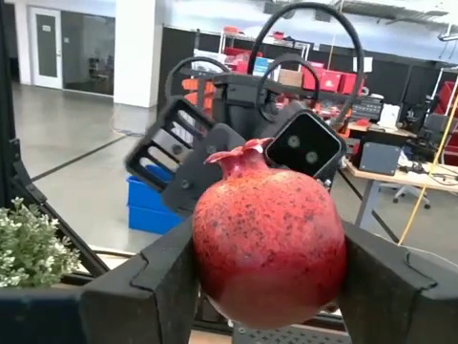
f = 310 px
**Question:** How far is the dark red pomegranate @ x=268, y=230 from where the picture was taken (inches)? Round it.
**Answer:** 3 inches

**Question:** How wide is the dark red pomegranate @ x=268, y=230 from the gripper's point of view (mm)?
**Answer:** 41 millimetres

